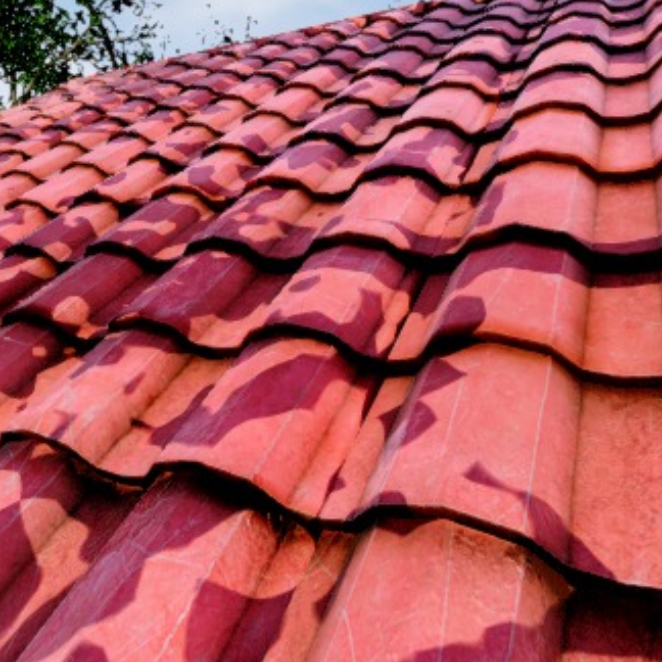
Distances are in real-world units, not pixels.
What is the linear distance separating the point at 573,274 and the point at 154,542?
1.20 metres

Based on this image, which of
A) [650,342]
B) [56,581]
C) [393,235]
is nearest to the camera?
[56,581]

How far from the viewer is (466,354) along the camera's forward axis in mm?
1526

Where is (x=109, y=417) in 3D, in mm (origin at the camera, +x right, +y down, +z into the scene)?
(-565, 216, 1621)

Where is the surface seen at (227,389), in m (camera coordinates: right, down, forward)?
(-0.25, 0.13, 1.57)

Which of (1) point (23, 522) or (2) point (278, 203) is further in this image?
(2) point (278, 203)

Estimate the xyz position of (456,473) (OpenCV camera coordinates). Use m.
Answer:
(0.20, 0.24, 1.22)

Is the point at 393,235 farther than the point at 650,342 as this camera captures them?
Yes

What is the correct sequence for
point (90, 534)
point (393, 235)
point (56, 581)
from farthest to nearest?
point (393, 235)
point (90, 534)
point (56, 581)

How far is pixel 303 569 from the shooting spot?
1.27 meters

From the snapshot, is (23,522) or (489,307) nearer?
(23,522)

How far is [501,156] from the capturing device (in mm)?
2330

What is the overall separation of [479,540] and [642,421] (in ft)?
1.53

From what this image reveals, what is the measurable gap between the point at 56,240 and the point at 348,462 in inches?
73.7

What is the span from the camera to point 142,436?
1.62m

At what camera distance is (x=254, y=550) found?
4.19 ft

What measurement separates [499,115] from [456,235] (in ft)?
3.56

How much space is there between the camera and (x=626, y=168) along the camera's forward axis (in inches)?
87.8

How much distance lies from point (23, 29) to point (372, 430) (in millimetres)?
11287

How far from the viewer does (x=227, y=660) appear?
1131 mm

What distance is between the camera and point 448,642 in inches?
40.0

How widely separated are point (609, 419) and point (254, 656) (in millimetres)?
812

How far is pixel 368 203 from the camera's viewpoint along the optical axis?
2.23 metres
